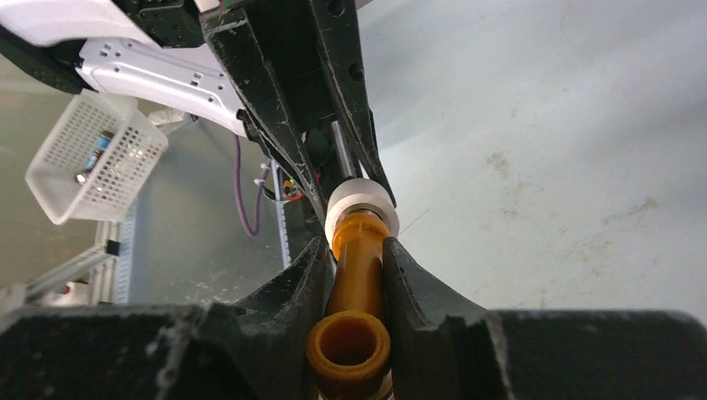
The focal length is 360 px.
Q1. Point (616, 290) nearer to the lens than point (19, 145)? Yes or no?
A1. yes

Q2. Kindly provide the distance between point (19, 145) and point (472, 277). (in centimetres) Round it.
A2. 129

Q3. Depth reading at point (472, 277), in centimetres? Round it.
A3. 38

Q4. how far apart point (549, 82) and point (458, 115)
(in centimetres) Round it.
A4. 11

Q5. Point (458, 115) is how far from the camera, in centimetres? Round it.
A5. 46

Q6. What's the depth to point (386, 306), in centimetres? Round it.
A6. 11

